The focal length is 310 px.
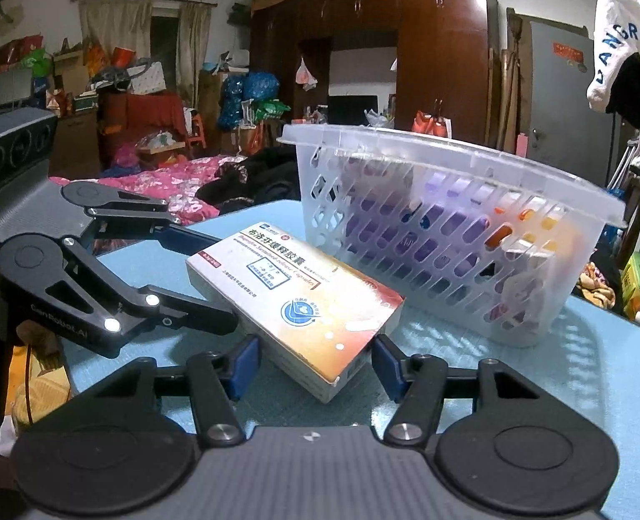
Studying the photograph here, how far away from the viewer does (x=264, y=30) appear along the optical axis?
9.244 feet

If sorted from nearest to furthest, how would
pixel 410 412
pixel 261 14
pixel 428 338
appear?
1. pixel 410 412
2. pixel 428 338
3. pixel 261 14

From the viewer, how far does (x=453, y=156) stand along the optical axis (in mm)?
169

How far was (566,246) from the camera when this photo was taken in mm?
153

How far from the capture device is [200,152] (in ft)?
10.459

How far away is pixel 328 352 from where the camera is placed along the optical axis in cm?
13.4

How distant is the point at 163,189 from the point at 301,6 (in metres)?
2.589

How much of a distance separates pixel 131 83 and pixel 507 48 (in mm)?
3414

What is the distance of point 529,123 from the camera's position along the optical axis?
188.1cm

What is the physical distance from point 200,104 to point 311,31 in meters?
1.566

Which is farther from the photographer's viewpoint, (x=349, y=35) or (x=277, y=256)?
(x=349, y=35)

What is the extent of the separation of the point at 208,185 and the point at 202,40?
295.3 cm

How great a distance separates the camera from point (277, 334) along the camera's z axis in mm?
140

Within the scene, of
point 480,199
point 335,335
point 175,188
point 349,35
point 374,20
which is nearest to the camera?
point 335,335

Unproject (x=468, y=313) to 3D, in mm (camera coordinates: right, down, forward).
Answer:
(113, 40, 216)

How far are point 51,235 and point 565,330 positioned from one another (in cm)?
39.4

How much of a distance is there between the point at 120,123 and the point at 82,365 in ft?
9.894

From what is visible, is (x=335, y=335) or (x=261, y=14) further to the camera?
(x=261, y=14)

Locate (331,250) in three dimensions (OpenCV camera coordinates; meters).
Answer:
(0.011, -0.008, 0.284)

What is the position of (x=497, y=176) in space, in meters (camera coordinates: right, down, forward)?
(0.103, -0.049, 0.156)

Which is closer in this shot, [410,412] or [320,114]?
[410,412]

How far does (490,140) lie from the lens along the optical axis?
2021 millimetres

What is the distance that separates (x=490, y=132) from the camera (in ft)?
6.533
